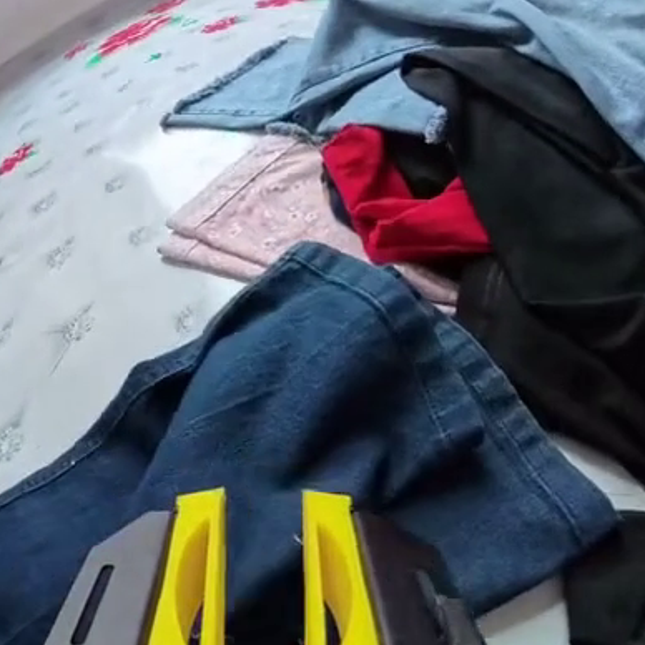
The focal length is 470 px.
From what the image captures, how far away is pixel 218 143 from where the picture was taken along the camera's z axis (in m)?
0.51

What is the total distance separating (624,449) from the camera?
0.23m

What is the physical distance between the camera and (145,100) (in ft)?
2.17

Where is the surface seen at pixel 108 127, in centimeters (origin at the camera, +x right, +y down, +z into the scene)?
(-28.2, -30.1, 63.5)

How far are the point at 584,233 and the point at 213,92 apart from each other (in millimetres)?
496

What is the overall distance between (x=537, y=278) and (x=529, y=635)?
0.630 ft

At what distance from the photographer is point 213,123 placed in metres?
0.54

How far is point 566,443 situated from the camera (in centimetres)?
24.3

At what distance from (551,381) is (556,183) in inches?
5.03

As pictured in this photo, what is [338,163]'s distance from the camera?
36.9 cm

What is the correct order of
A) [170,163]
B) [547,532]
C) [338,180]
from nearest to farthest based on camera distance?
[547,532] < [338,180] < [170,163]

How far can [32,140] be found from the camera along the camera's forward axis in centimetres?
71.7

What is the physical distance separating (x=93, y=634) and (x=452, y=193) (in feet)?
1.03

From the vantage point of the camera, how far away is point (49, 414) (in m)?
0.33

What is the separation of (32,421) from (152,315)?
130 mm

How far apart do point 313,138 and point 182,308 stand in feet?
0.70

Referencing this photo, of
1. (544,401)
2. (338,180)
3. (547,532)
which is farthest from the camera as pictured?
(338,180)

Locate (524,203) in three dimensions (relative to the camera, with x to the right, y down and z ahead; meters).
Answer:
(0.123, -0.080, 0.290)

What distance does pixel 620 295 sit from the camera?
9.80 inches

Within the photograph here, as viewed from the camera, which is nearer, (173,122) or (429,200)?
(429,200)

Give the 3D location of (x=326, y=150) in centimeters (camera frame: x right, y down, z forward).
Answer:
(0.6, -13.7, 37.8)

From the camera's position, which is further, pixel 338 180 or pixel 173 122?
pixel 173 122

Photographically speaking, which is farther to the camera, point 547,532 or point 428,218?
point 428,218
